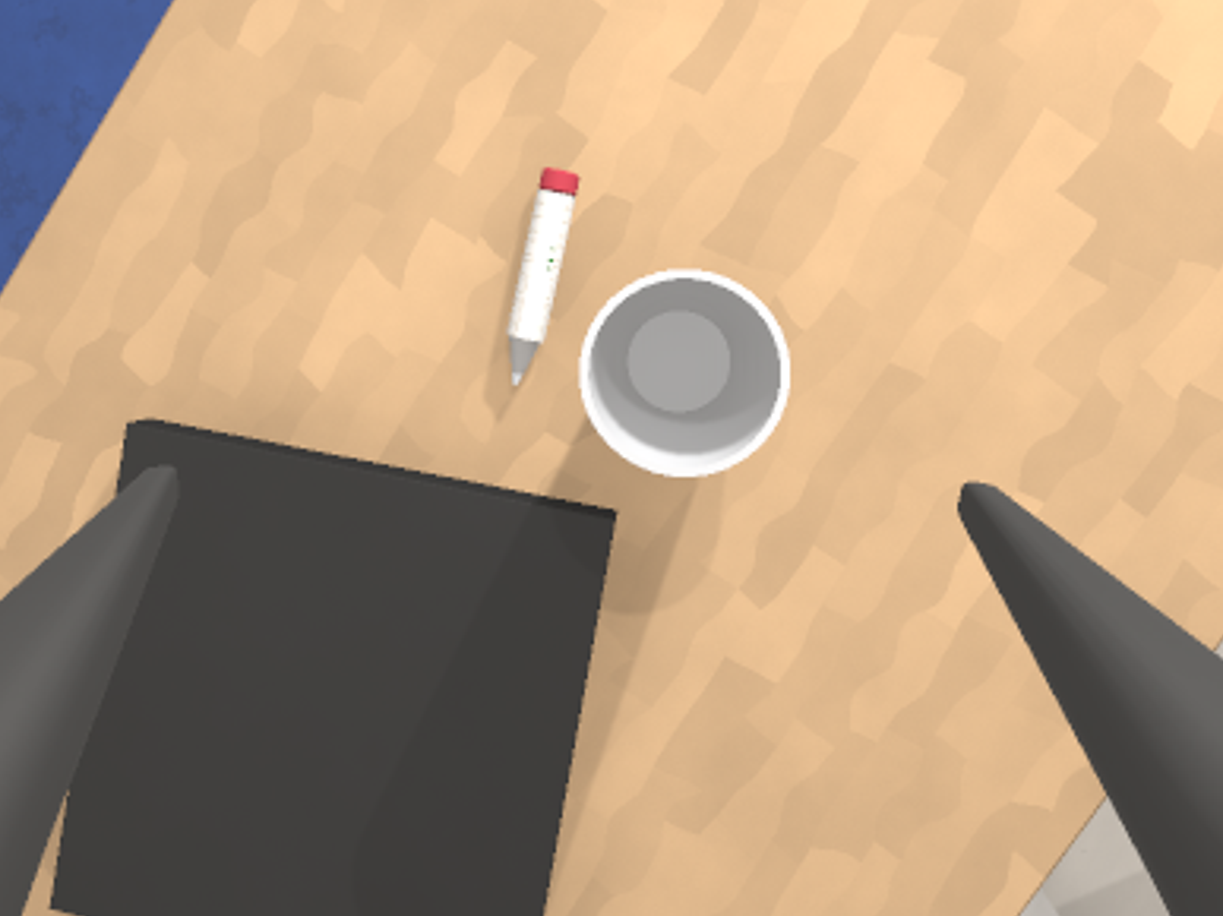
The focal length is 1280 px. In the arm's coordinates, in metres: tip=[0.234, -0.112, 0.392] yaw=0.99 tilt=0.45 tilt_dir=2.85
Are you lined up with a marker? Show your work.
Marker: pixel (541, 266)
Going straight down, the gripper lands at: (633, 364)
Gap right in the image ≈ -0.038 m
Gap up in the image ≈ 0.040 m
Image right, in the arm's axes = (cos(yaw), sin(yaw)) = (cos(0.99), sin(0.99)) = (0.549, 0.836)
Image up, in the arm's axes = (-sin(yaw), cos(yaw)) = (-0.836, 0.549)
Move = gap right * image right + gap up * image up = -0.038 * (0.549, 0.836) + 0.040 * (-0.836, 0.549) = (-0.054, -0.010) m
Target = tip + move = (0.234, -0.112) + (-0.054, -0.010) = (0.180, -0.122) m
Length of the move = sqrt((-0.054)^2 + (-0.010)^2) = 0.055 m
Lined up (within 0.02 m)? 0.055 >= 0.02, so no
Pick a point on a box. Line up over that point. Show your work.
Box: pixel (339, 721)
Going straight down, the gripper lands at: (633, 364)
Gap right in the image ≈ -0.118 m
Gap up in the image ≈ -0.149 m
Image right, in the arm's axes = (cos(yaw), sin(yaw)) = (cos(0.99), sin(0.99)) = (0.549, 0.836)
Image up, in the arm's axes = (-sin(yaw), cos(yaw)) = (-0.836, 0.549)
Move = gap right * image right + gap up * image up = -0.118 * (0.549, 0.836) + (-0.149) * (-0.836, 0.549) = (0.060, -0.180) m
Target = tip + move = (0.234, -0.112) + (0.060, -0.180) = (0.294, -0.292) m
Length of the move = sqrt(0.060^2 + (-0.180)^2) = 0.190 m
Already lined up (within 0.02 m)? 0.190 >= 0.02, so no
